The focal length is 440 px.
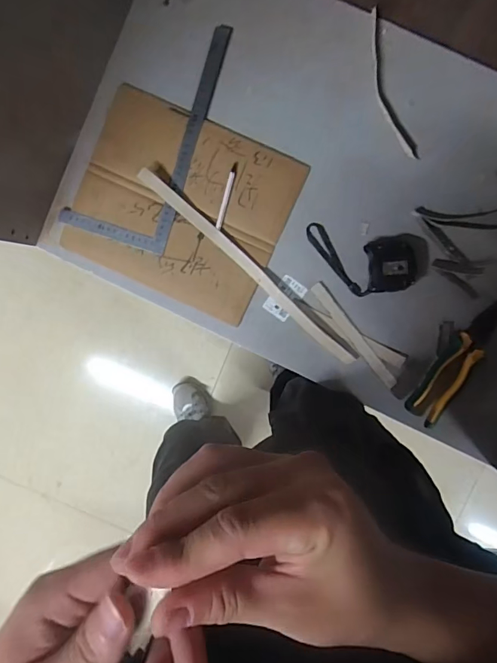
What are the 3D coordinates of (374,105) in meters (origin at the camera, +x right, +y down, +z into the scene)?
(0.173, -0.311, 0.611)

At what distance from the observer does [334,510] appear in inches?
7.17

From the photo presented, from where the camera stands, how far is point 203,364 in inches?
51.86

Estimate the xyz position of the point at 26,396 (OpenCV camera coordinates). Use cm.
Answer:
(-70.2, 20.5, 139.2)

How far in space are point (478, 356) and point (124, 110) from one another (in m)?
0.617

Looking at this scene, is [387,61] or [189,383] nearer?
[387,61]

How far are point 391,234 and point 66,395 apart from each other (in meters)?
1.135

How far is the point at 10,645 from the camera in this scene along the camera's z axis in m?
0.190

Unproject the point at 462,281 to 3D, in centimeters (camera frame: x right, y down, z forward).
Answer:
(30.4, -7.1, 63.2)

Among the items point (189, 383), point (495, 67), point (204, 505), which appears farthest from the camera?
point (189, 383)

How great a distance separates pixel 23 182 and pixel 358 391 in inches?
21.76

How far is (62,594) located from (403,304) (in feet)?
1.848

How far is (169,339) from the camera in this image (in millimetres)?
1326

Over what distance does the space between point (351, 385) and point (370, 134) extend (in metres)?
0.358

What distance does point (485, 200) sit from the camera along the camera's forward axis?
0.635 m

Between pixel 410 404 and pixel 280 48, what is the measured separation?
54.2cm

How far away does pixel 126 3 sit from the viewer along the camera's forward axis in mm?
621

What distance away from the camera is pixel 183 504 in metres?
0.190

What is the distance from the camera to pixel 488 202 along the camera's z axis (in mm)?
635

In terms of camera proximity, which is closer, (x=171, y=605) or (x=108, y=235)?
(x=171, y=605)

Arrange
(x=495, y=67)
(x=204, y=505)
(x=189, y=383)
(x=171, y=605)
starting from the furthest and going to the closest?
(x=189, y=383)
(x=495, y=67)
(x=204, y=505)
(x=171, y=605)

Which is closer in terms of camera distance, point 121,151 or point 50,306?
point 121,151

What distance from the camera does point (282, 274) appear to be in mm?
656
